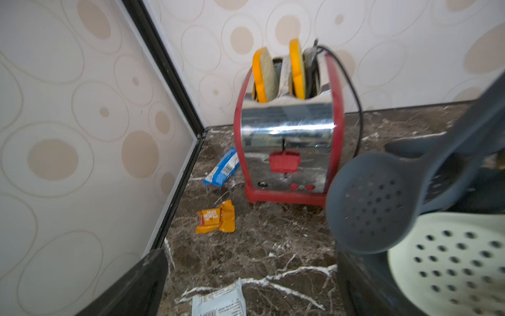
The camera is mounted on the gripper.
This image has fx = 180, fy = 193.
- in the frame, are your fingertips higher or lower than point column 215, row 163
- lower
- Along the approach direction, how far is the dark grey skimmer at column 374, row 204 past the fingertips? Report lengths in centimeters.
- around 7 cm
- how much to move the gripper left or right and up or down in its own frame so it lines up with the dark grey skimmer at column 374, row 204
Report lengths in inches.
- right 5 in, down 1 in
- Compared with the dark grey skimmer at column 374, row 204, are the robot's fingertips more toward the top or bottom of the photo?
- bottom
